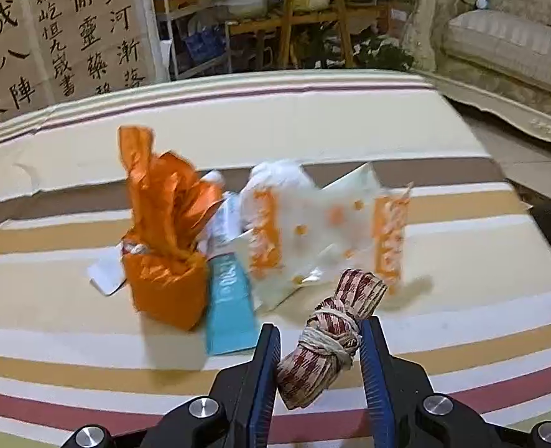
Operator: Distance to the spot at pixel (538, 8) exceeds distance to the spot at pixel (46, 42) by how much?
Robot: 59.8 centimetres, approximately.
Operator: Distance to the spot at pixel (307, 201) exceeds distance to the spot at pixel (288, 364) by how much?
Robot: 6.3 centimetres, approximately.
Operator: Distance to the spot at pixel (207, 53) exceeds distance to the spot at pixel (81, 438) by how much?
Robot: 130.5 centimetres, approximately.
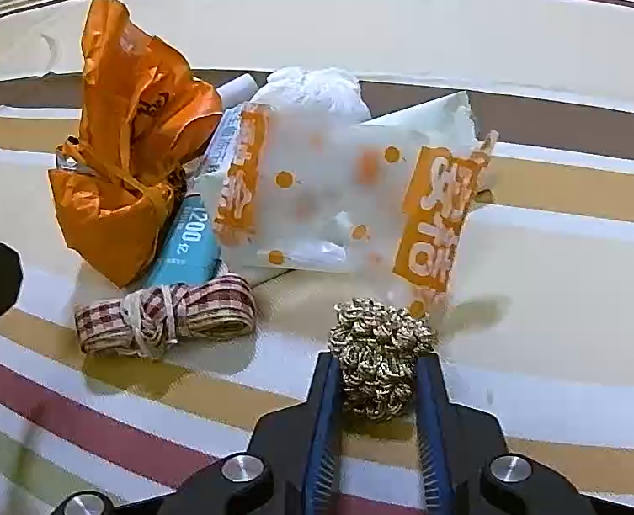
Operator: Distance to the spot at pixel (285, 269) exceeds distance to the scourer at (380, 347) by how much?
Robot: 3.1 centimetres, approximately.
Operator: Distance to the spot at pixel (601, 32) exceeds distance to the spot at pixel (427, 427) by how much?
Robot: 12.7 centimetres, approximately.
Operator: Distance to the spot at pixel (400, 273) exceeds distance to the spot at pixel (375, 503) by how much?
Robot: 2.1 centimetres, approximately.
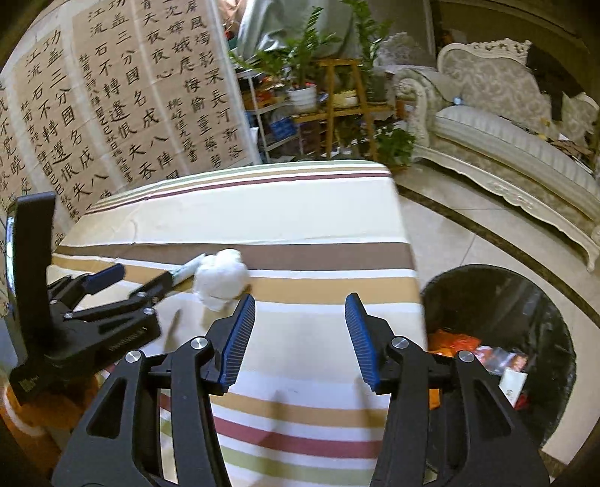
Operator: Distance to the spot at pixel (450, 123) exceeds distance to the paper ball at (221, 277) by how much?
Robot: 84.3 centimetres, approximately.
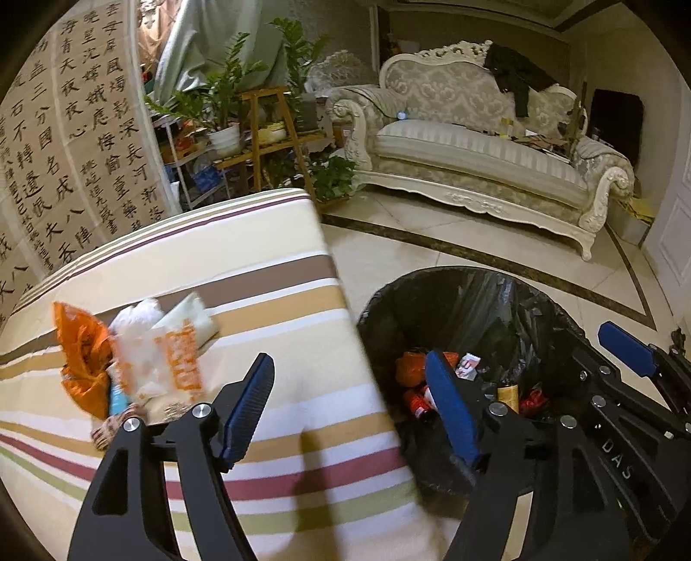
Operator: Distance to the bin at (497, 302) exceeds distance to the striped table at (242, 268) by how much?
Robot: 8.0 centimetres, approximately.
